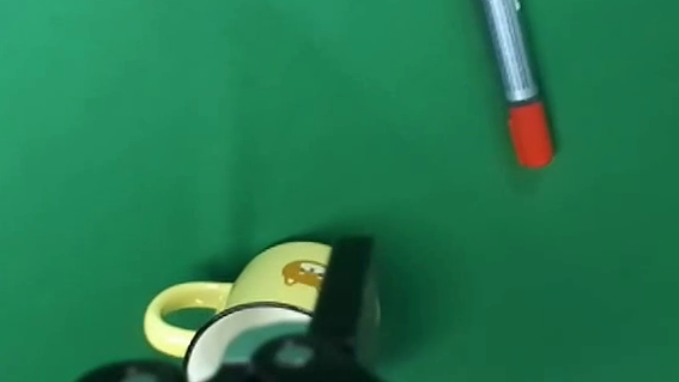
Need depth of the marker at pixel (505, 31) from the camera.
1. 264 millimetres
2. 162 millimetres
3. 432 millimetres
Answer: 3
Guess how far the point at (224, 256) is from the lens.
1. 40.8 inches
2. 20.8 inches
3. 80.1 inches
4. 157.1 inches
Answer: 2
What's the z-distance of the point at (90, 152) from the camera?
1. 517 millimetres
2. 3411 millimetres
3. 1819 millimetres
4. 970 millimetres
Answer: 1
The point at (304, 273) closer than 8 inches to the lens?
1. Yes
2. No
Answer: 2
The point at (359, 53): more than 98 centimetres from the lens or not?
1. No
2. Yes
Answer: 1
